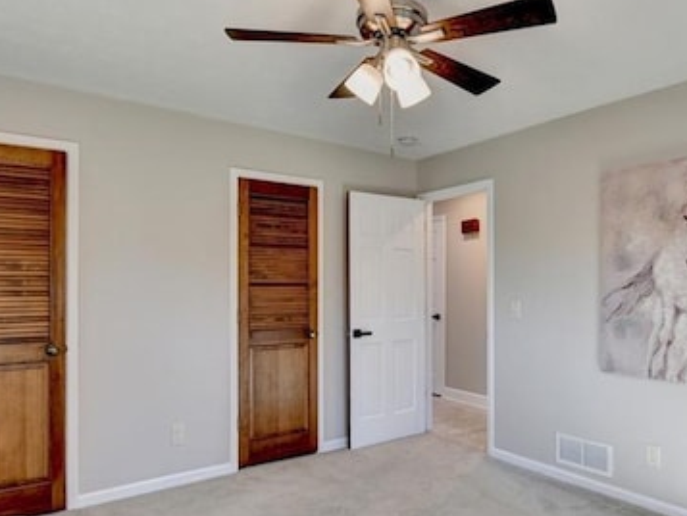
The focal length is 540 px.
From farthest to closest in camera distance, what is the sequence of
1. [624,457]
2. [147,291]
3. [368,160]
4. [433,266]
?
[433,266] → [368,160] → [147,291] → [624,457]

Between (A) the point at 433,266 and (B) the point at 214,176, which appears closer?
(B) the point at 214,176

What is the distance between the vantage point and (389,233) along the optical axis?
4579mm

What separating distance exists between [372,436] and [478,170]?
2325 millimetres

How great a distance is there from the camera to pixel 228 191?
393cm

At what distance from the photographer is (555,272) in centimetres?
355

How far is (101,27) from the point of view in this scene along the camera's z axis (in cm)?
265

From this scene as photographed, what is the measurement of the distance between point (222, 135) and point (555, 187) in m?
2.34

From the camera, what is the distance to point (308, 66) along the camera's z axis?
9.73ft

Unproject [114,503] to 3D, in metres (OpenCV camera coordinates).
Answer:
(-1.36, 1.50, 3.38)

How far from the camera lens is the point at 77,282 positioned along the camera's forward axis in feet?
11.2

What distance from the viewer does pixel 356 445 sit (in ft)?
14.0

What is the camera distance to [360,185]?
15.0 ft

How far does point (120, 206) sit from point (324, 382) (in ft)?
6.30

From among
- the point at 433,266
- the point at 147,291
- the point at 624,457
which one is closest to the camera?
the point at 624,457

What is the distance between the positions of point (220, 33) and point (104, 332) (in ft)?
6.32

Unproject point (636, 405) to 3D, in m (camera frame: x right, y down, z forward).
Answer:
(1.77, 0.89, 3.01)

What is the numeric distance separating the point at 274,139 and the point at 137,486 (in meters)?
2.53

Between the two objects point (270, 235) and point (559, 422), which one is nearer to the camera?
point (559, 422)

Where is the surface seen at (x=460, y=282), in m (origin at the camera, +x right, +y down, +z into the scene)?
(1.41, 0.29, 6.20)

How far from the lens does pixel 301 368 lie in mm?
4186

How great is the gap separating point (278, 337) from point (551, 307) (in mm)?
2010

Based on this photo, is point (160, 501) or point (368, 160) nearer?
point (160, 501)
